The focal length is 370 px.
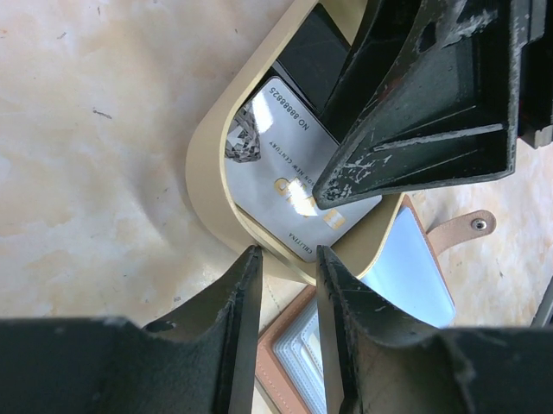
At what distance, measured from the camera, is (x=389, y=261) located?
236mm

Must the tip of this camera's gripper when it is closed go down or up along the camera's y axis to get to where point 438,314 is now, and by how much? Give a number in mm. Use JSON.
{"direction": "down", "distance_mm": 57}

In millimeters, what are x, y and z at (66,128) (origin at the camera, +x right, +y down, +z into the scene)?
(-82, -31, 147)

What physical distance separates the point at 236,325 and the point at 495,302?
1.133 feet

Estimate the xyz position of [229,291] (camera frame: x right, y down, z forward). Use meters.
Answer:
(-0.012, 0.022, 0.097)

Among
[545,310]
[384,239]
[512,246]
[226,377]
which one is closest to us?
[226,377]

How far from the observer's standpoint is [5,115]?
136 mm

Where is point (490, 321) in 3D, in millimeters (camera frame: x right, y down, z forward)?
(196, 105, 334)

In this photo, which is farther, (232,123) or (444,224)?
(444,224)

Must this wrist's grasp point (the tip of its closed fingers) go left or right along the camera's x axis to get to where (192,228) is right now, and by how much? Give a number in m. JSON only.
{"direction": "left", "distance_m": 0.044}

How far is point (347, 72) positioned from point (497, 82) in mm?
63

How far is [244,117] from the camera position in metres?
0.164

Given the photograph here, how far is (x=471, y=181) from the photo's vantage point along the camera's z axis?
15.0 centimetres

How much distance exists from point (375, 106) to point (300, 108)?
0.041 m

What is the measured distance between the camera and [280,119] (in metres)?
0.168

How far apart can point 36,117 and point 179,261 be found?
0.080m

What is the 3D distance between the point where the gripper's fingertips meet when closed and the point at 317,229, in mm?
44

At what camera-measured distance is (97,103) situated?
0.505ft

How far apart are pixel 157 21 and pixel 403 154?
0.124 m

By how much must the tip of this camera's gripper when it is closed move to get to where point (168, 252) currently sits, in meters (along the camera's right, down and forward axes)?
(-0.053, 0.001, 0.019)

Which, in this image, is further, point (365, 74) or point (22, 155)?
point (365, 74)

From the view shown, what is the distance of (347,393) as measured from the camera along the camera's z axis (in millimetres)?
68

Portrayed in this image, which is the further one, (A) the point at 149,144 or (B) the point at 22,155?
(A) the point at 149,144

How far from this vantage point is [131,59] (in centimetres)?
16.3

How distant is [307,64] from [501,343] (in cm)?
18.9

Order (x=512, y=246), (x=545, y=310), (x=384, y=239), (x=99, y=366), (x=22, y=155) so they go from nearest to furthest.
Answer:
1. (x=99, y=366)
2. (x=22, y=155)
3. (x=384, y=239)
4. (x=512, y=246)
5. (x=545, y=310)

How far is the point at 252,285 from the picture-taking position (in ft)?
0.356
